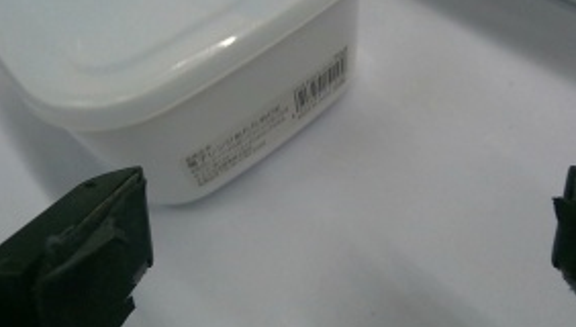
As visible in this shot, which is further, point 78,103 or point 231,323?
point 231,323

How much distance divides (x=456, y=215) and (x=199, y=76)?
0.315 ft

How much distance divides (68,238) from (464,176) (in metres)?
0.13

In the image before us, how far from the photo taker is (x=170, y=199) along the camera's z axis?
15.3cm

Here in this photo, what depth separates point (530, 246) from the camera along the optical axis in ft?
0.46

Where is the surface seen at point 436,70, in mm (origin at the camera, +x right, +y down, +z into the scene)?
(63, -39, 183)

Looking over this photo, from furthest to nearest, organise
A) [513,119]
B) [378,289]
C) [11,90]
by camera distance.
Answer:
[11,90] → [513,119] → [378,289]

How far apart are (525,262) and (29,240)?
0.443 feet

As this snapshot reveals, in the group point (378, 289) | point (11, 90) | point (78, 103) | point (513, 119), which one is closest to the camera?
point (78, 103)

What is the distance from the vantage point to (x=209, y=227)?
15.8 cm

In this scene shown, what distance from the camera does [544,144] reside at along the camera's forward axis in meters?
0.16

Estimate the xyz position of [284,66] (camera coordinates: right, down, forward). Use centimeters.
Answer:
(-0.1, -3.0, 13.6)

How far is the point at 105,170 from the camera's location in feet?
0.58

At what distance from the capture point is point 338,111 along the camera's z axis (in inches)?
7.03

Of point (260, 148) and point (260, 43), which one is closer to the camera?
point (260, 43)

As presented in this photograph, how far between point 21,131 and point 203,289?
11.1cm

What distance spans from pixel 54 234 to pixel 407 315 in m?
0.10

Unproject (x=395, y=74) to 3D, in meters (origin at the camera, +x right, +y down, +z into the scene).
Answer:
(0.046, -0.038, 0.185)

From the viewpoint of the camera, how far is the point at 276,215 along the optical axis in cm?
15.7

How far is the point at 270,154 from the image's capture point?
17.2cm

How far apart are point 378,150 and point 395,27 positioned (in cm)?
6.8

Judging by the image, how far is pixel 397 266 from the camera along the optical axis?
0.465ft
